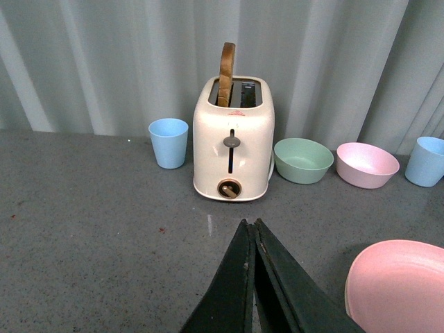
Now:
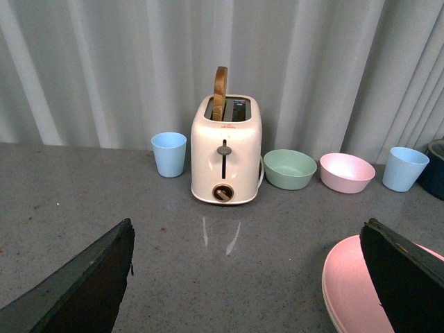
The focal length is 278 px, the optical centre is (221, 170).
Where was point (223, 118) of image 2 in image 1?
[229, 104]
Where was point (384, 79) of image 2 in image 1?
[414, 59]
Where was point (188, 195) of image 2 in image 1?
[190, 190]
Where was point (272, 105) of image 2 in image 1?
[284, 89]
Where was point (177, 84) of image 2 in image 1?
[178, 65]
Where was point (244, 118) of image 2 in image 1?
[254, 104]
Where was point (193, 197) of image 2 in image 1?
[195, 192]
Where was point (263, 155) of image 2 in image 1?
[273, 145]
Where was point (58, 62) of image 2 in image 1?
[43, 38]
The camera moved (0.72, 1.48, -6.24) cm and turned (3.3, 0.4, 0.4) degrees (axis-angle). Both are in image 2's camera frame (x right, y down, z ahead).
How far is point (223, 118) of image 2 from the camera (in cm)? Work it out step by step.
Match in image 1: (229, 104)
Lens distortion: small
With the camera's turn undone = (229, 104) rotated by (-3.3, -0.4, -0.4) degrees = (227, 121)
Parallax in x = 227 - 223 = 4 px, too small to triangulate
Depth ≈ 53.5 cm
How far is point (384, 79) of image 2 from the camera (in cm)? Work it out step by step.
Match in image 1: (414, 59)
Lens distortion: small
With the camera's turn undone = (414, 59) rotated by (-3.3, -0.4, -0.4) degrees = (406, 76)
Parallax in x = 406 - 384 = 22 px
Pixels from centre = 406 - 221 = 185 px
Depth = (focal length · move right - pixels from centre · move ahead) / parallax = (278 · 0.72 - 185 · (-6.24)) / 22 = (200.16 - (-1154.4)) / 22 = 1354.56 / 22 = 61.6 cm
